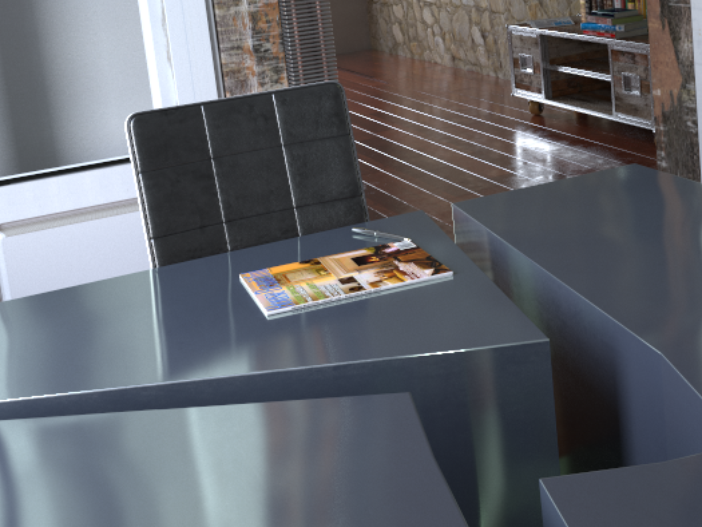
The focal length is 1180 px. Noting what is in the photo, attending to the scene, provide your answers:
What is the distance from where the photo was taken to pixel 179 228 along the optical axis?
2.26 meters

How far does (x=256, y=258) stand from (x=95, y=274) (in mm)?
827

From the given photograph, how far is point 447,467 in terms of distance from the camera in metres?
1.68

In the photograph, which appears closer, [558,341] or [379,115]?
[558,341]

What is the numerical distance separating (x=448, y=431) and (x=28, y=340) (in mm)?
670

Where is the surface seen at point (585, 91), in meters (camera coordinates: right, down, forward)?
(1.24, -0.91, 6.18)

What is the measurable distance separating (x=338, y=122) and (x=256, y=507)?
1177 millimetres

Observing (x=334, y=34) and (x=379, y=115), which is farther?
(x=334, y=34)

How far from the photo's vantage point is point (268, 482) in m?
1.35

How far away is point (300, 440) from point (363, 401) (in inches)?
4.4

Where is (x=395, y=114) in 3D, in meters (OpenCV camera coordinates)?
(0.25, -0.87, 6.91)

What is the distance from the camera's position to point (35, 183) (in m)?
2.75

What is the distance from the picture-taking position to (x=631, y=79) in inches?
209

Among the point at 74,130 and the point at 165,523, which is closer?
the point at 165,523

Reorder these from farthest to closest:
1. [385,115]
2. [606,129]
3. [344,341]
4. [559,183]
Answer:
[385,115] > [606,129] > [559,183] > [344,341]

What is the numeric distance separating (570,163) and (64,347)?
3.75 meters

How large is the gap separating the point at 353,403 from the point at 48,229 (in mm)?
1481

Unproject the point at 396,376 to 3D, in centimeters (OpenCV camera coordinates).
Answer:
(6, 15, 164)

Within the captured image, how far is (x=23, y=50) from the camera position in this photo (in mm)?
3007

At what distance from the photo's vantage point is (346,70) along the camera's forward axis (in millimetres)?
8944

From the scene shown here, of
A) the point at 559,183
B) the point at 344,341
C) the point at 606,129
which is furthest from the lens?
the point at 606,129

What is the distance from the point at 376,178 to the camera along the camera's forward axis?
544cm

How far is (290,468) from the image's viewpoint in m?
1.37
